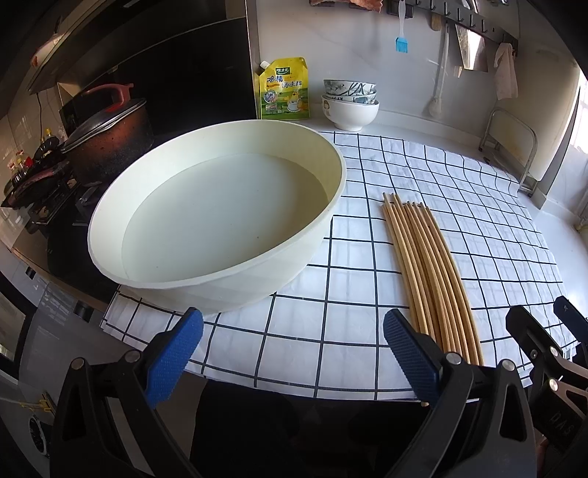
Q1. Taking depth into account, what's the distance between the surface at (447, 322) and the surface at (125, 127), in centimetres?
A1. 50.0 cm

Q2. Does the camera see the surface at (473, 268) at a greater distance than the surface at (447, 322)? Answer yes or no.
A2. Yes

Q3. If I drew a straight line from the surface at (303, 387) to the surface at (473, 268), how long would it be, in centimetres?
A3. 23.8 cm

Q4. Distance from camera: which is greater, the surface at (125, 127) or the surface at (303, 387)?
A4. The surface at (125, 127)

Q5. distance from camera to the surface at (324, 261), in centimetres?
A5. 22.6 cm

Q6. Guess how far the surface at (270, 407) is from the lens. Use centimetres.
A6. 13.9 cm

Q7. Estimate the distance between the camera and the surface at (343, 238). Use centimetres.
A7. 24.6 cm

